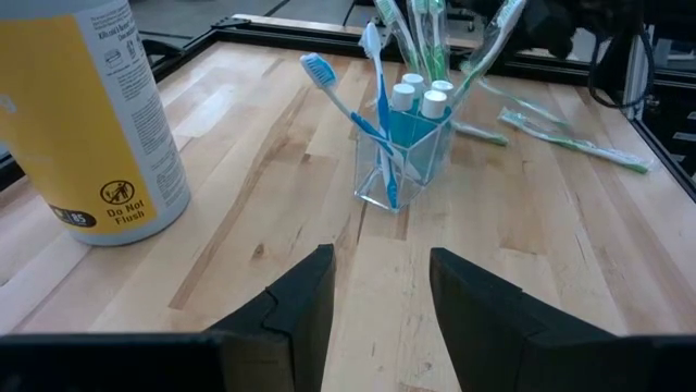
Q1. which one is more distant the wrapped toothbrush at x=571, y=143 or the holder at x=375, y=174
A1. The wrapped toothbrush

Q2. I'm trying to figure out if the spot at pixel x=177, y=19 or the spot at pixel x=133, y=213 is closer to the camera. Which?
A2. The spot at pixel x=133, y=213

Q3. Could you check if the spot at pixel x=641, y=255 is closer to the camera than 7 inches? (Y/N)
A3. N

Q4. Could you estimate how far the spot at pixel x=147, y=262 is from the camera (inches)? Roughly is fine. Spell it out.
A4. Twelve inches

Q5. What's the range from the camera to the spot at pixel x=578, y=307 (inches)? Roughly is fine. Spell it out.
A5. Eleven inches

Q6. Identify whichever of the spot at pixel x=410, y=221 and the spot at pixel x=674, y=26 lies farther from the camera.
A6. The spot at pixel x=674, y=26

Q7. Determine the distance from the holder at x=375, y=174 to the wrapped toothbrush at x=571, y=143. I need it in inches. Roughly is fine. Spell it out.
A7. Eleven inches

